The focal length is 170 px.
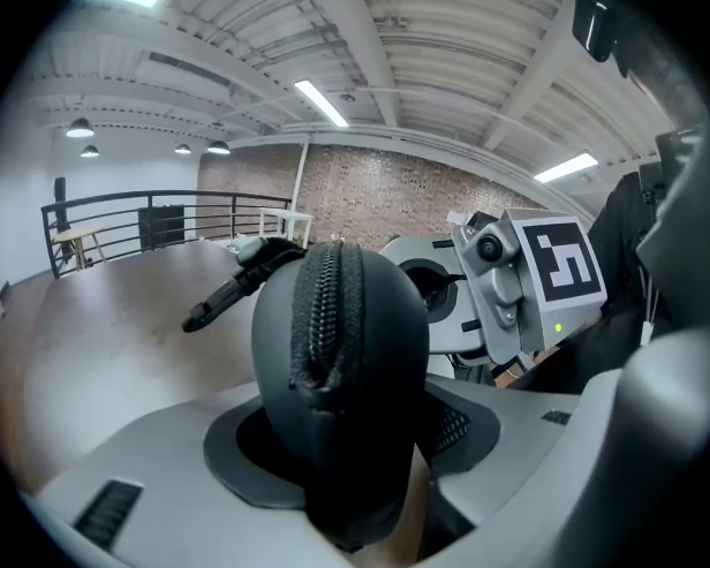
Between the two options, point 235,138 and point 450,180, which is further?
point 235,138

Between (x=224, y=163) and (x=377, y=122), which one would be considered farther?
(x=224, y=163)

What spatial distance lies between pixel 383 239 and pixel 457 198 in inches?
65.95

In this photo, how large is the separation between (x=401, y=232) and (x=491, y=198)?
190.5 cm

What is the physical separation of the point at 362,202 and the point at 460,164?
2088 mm

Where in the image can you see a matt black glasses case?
(341, 373)

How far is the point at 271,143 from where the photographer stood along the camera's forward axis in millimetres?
3512

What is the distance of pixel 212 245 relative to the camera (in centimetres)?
74.6

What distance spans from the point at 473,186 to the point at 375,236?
220.8 cm

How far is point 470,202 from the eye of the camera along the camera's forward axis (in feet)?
9.07

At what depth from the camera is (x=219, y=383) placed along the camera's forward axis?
0.22 metres

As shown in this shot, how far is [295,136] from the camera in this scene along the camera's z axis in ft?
10.78

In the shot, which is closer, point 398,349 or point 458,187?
point 398,349

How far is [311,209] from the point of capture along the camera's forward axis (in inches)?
151.88

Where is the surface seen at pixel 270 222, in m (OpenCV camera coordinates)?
(-1.990, -1.439, 3.713)

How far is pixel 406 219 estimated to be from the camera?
3.29 m

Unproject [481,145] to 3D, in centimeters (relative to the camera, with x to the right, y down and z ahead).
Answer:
(212.4, -230.9, 205.3)

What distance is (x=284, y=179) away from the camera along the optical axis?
3750mm
